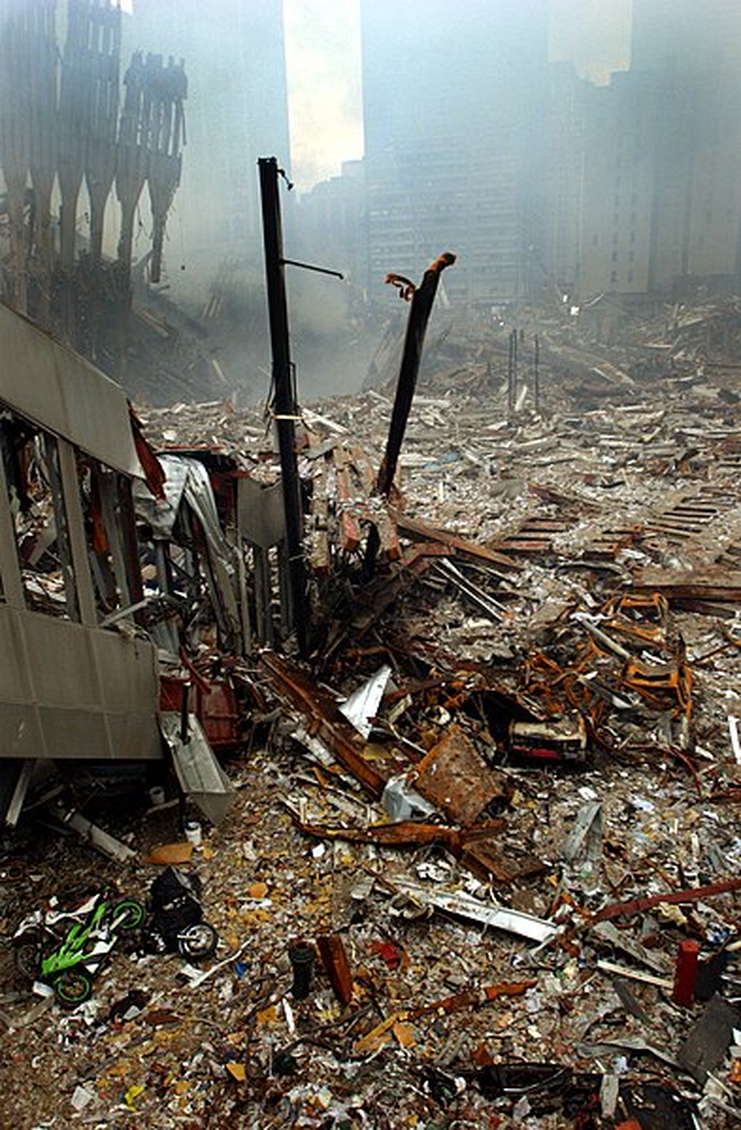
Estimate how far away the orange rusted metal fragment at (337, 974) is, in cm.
374.4
